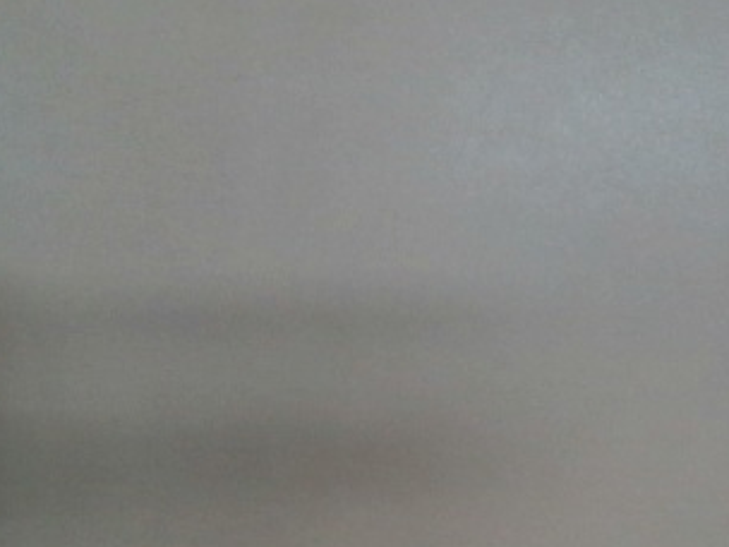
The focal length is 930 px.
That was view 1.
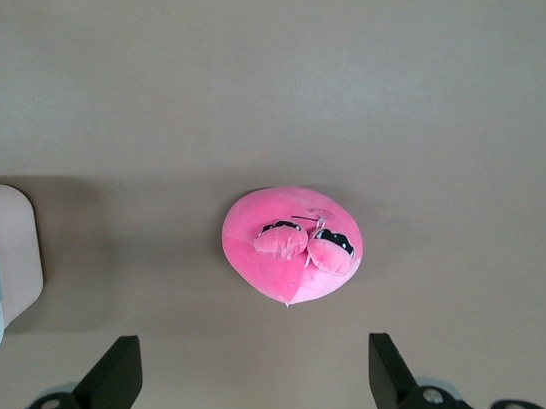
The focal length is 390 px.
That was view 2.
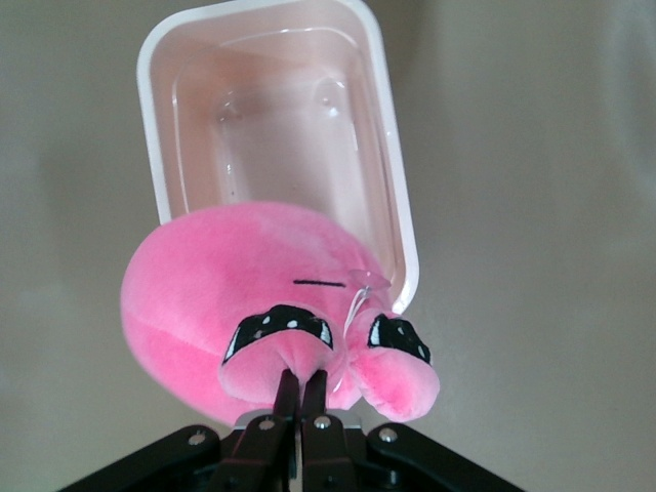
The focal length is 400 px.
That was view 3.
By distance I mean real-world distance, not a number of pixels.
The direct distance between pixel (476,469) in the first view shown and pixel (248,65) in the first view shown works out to 29.1 centimetres.
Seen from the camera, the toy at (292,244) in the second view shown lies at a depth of 40.2 centimetres.
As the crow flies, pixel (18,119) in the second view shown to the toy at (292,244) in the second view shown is 46.6 centimetres.
